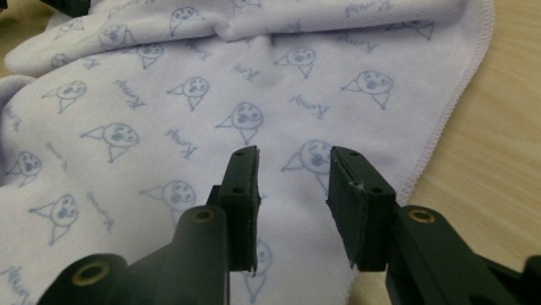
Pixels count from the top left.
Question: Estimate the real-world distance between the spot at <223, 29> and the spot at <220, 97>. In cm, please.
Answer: 5.9 cm.

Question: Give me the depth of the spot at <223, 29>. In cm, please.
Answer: 21.0 cm.

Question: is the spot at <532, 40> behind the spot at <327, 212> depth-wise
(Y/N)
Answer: Y.

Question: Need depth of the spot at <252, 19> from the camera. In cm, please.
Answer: 20.0 cm.

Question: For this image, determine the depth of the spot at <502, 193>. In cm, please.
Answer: 13.4 cm.

